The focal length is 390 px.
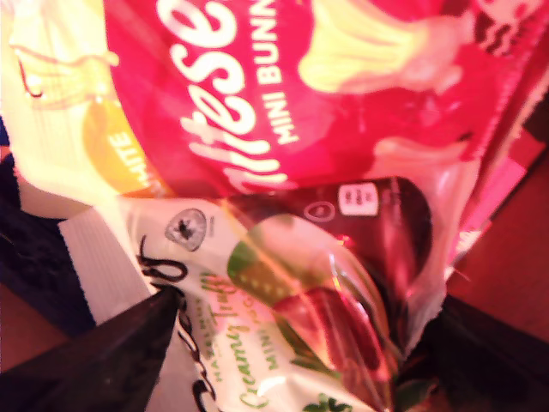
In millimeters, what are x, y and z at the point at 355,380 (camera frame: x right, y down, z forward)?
(19, 43, 98)

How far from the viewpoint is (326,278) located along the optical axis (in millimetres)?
98

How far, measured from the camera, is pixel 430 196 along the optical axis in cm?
10.3

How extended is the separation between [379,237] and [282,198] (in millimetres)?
27

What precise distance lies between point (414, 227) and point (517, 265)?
8.4 centimetres

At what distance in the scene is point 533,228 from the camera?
0.157m

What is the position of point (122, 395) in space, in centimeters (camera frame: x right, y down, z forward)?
(-4.0, 4.6, 9.8)

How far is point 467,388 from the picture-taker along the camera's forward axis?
10.1cm

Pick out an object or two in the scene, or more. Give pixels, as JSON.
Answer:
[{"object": "red bag", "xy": [283, 94]}]

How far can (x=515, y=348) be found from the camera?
0.282ft

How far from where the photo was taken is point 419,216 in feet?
0.333

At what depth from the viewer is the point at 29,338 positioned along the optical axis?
5.51 inches

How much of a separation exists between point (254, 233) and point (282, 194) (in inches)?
0.53

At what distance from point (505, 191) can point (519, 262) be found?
0.095 feet

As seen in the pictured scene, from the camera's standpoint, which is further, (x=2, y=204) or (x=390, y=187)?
(x=2, y=204)

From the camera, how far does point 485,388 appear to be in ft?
0.306

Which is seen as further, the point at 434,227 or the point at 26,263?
the point at 26,263
